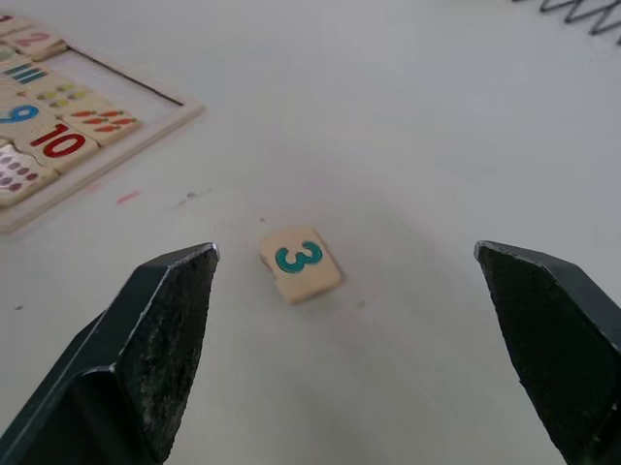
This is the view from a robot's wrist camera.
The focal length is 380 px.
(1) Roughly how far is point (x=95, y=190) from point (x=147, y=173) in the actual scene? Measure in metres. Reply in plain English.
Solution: The vector from point (x=95, y=190) to point (x=147, y=173) has a length of 0.026m.
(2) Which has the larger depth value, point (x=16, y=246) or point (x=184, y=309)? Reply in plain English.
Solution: Depth comparison of point (x=16, y=246) and point (x=184, y=309): the farther is point (x=16, y=246).
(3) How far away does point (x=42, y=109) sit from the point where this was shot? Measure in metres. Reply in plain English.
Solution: The distance between the lens and point (x=42, y=109) is 0.217m.
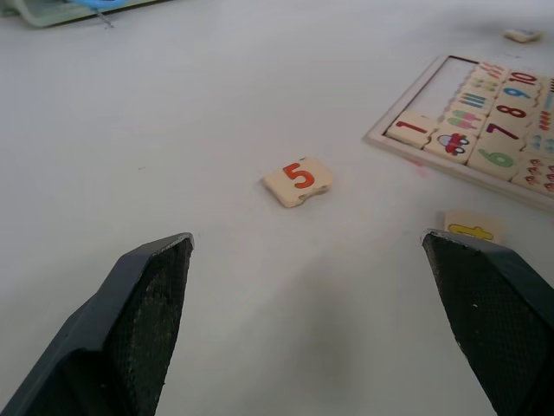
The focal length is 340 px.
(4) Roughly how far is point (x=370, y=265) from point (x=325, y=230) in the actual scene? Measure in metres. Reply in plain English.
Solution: The vector from point (x=370, y=265) to point (x=325, y=230) has a length of 0.030m.
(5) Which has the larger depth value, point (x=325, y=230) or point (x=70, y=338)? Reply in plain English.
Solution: Depth comparison of point (x=325, y=230) and point (x=70, y=338): the farther is point (x=325, y=230).
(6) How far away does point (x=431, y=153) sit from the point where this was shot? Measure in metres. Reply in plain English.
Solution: The distance between the lens and point (x=431, y=153) is 0.230m.
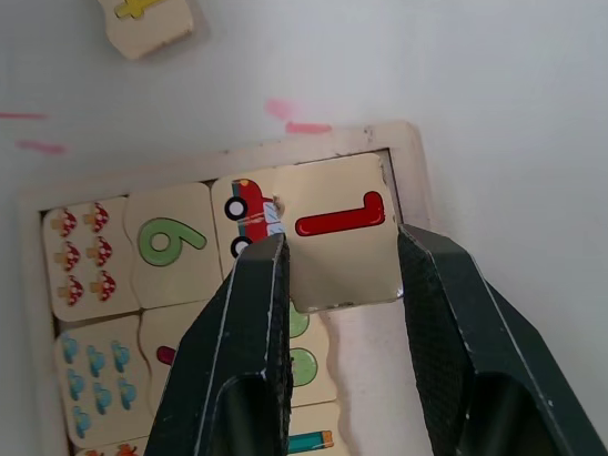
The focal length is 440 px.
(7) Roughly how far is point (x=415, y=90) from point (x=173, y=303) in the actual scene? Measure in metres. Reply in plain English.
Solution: The vector from point (x=415, y=90) to point (x=173, y=303) has a length of 0.101m.
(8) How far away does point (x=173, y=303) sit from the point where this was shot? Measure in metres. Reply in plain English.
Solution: The distance between the lens and point (x=173, y=303) is 0.134m.
